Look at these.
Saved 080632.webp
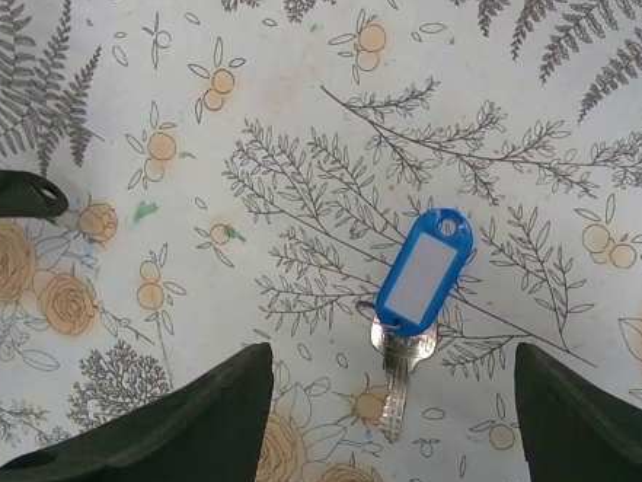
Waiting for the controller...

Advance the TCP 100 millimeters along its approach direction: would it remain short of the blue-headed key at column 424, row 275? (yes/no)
no
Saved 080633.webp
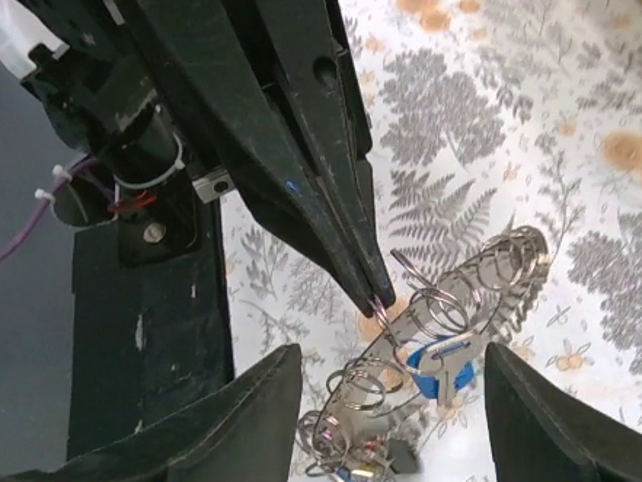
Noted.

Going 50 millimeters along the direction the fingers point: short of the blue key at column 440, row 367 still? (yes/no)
no
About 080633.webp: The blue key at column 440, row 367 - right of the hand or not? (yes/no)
yes
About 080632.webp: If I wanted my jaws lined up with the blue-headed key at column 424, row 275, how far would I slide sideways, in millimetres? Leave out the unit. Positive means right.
11
